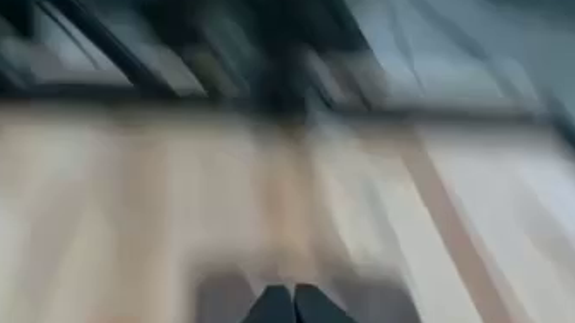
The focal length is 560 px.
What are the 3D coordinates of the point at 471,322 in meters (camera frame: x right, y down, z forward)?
(0.136, 0.121, 0.420)

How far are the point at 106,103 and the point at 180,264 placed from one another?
248 mm

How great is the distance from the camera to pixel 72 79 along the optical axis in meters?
0.581

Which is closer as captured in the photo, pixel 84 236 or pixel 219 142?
pixel 84 236

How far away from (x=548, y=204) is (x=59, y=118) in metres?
0.493

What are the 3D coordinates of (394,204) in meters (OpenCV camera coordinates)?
(0.097, 0.041, 0.525)

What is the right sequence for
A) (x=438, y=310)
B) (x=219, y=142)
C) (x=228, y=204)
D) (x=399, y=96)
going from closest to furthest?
1. (x=438, y=310)
2. (x=228, y=204)
3. (x=219, y=142)
4. (x=399, y=96)

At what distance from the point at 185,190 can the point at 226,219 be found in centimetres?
5.2

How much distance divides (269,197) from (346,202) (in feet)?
0.234

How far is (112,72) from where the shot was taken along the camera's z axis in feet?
1.968

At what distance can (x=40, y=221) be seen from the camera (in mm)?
436

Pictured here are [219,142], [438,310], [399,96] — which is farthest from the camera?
[399,96]

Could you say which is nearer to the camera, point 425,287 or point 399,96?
point 425,287

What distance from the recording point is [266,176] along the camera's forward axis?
0.531 metres

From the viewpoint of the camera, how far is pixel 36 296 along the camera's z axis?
14.68 inches

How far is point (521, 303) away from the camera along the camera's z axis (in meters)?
0.444

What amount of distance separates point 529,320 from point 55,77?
49.9 centimetres

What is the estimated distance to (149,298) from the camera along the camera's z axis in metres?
0.388

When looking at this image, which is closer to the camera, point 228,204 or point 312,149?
point 228,204

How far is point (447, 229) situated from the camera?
506mm

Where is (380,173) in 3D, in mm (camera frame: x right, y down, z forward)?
(90, 13, 563)

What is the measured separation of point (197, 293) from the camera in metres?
0.399

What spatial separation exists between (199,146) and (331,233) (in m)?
0.165
